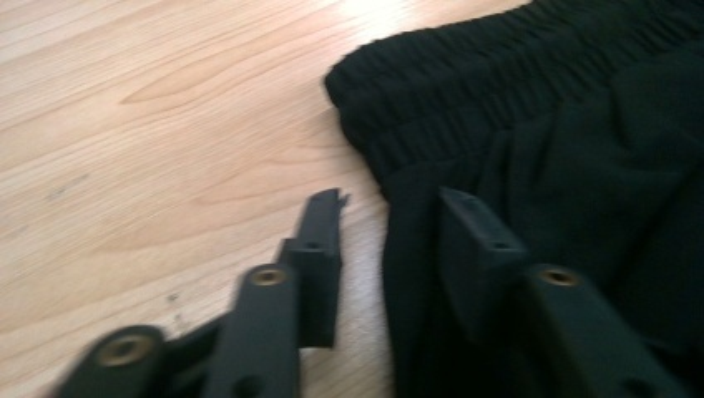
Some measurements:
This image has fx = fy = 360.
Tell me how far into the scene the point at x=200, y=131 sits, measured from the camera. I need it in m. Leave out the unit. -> 0.132
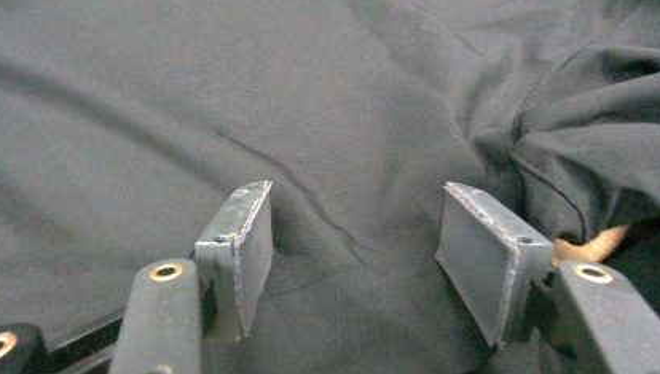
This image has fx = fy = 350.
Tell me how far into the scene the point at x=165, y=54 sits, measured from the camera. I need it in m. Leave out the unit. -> 0.164
